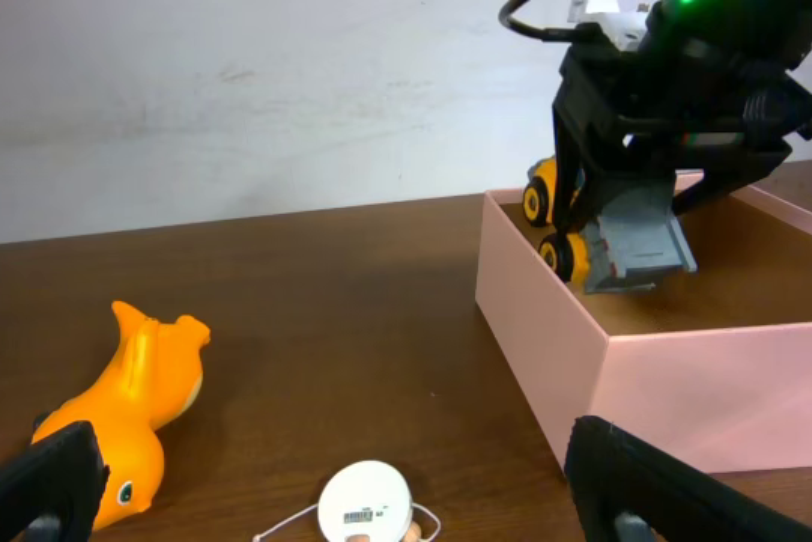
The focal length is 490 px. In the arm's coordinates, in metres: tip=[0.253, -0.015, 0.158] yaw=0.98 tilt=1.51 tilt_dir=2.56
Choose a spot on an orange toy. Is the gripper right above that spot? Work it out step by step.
Orange toy: pixel (143, 392)
Spot straight below the gripper: below the picture
Offset right in the picture ≈ -0.119 m
Offset up in the picture ≈ 0.140 m
Picture right, in the arm's axes = (cos(yaw), sin(yaw)) = (cos(0.98), sin(0.98)) = (0.557, 0.830)
Picture up, in the arm's axes = (-sin(yaw), cos(yaw)) = (-0.830, 0.557)
Move = offset right * picture right + offset up * picture up = -0.119 * (0.557, 0.830) + 0.140 * (-0.830, 0.557) = (-0.182, -0.021) m
Target = tip + move = (0.253, -0.015) + (-0.182, -0.021) = (0.071, -0.036) m
Length of the move = sqrt((-0.182)^2 + (-0.021)^2) = 0.183 m
Lined up (within 0.02 m)? 0.183 >= 0.02, so no
